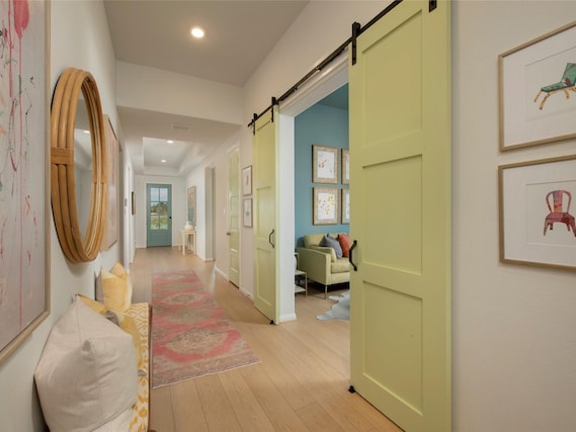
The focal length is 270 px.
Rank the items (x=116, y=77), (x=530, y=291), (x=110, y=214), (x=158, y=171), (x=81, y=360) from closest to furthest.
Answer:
(x=81, y=360) < (x=530, y=291) < (x=110, y=214) < (x=116, y=77) < (x=158, y=171)

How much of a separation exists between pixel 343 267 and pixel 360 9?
10.2 ft

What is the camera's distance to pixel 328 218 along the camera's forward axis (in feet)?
15.7

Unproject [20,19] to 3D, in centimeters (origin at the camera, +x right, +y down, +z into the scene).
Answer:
(-78, -57, 74)

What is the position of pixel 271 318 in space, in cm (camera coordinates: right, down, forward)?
(-19, 116, 300)

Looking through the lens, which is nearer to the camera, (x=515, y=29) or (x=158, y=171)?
(x=515, y=29)

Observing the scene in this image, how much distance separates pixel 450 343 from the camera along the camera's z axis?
1333mm

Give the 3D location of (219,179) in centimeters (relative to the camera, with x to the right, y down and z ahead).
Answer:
(-144, -75, 543)

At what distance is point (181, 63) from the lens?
321 cm

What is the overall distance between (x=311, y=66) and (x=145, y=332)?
8.18ft

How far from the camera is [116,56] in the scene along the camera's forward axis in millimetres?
3025

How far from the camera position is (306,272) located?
4.14m

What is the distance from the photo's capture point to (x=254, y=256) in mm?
3449

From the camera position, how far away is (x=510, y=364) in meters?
1.15

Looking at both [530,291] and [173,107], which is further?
[173,107]

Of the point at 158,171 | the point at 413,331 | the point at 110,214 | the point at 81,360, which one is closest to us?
the point at 81,360

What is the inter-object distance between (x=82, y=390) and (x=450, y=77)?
1.94 meters

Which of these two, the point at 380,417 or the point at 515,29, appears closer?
the point at 515,29

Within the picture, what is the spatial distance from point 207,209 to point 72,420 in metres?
6.06

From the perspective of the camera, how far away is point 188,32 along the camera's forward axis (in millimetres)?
2697

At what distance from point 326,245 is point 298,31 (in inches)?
115

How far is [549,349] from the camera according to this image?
1049mm

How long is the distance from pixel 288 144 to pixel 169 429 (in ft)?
8.49
